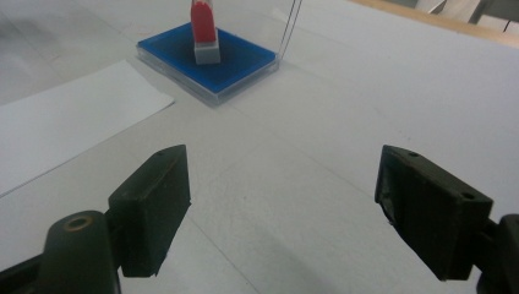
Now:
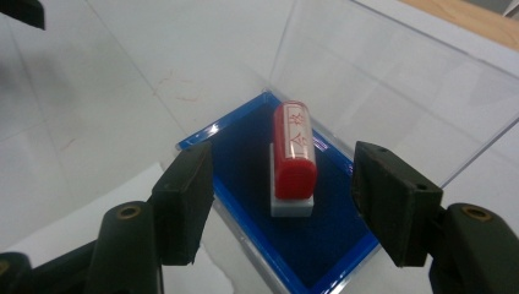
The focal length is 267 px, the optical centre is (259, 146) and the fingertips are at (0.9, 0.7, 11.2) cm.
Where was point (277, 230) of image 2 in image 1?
[200, 70]
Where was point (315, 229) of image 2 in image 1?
[222, 66]
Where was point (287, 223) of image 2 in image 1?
[206, 67]
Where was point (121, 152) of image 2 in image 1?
[97, 58]
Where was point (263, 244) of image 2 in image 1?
[192, 74]
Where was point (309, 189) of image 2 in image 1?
[212, 29]
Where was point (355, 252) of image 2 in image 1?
[245, 71]
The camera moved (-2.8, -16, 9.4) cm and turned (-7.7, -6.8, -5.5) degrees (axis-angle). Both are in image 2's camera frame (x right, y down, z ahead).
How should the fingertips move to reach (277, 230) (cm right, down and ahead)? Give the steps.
In image 1: (200, 70)
Lens distortion: small
With the camera's turn undone = (200, 70) rotated by (7.7, 6.8, 5.5) degrees = (240, 27)
Shift in y = 27 - 230 = -203 px
Pixels from centre = 27 - 146 = -119 px
Depth = (focal length * move down - pixels from centre * move ahead) / shift = (267 * (-16) - (-119) * 9.4) / (-203) = (-4272 - (-1118.6)) / (-203) = -3153.4 / (-203) = 15.5 cm
Right of the camera = (x - centre x) * depth / focal length = (277 - 259) * 15.5 / 267 = 1.0 cm
Down from the camera = (y - centre y) * depth / focal length = (230 - 146) * 15.5 / 267 = 4.9 cm
From the fingertips = (right, down, depth) - fingertips = (1.0, 4.9, 15.5) - (0.9, 0.7, 11.2) = (0.1, 4.2, 4.3) cm
Would closing now pinch that exact spot? no
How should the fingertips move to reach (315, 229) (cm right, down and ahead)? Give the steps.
In image 1: (222, 66)
Lens distortion: small
With the camera's turn undone = (222, 66) rotated by (7.7, 6.8, 5.5) degrees = (263, 24)
Shift in y = 24 - 229 = -205 px
Pixels from centre = 24 - 146 = -122 px
Depth = (focal length * move down - pixels from centre * move ahead) / shift = (267 * (-16) - (-122) * 9.4) / (-205) = (-4272 - (-1146.8)) / (-205) = -3125.2 / (-205) = 15.2 cm
Right of the camera = (x - centre x) * depth / focal length = (315 - 259) * 15.2 / 267 = 3.2 cm
Down from the camera = (y - centre y) * depth / focal length = (229 - 146) * 15.2 / 267 = 4.7 cm
From the fingertips = (right, down, depth) - fingertips = (3.2, 4.7, 15.2) - (0.9, 0.7, 11.2) = (2.3, 4.0, 4.0) cm
Would closing now pinch that exact spot? no
